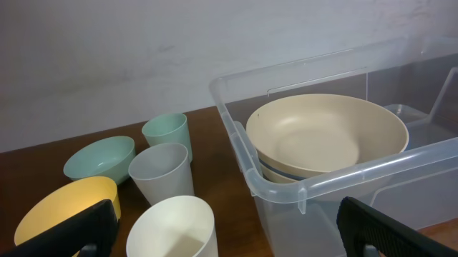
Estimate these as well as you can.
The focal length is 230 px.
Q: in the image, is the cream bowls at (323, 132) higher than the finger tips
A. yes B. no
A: A. yes
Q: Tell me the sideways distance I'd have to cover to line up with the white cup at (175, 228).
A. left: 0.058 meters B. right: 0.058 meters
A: A. left: 0.058 meters
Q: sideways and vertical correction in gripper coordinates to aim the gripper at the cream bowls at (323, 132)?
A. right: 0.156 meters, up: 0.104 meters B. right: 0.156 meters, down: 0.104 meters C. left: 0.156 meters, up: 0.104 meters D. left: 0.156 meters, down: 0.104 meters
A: B. right: 0.156 meters, down: 0.104 meters
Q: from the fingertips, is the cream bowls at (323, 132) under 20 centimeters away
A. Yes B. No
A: B. No
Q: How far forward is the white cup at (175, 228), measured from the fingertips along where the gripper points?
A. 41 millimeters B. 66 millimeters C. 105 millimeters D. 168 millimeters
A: C. 105 millimeters
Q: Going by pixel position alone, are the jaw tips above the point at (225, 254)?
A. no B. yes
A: B. yes
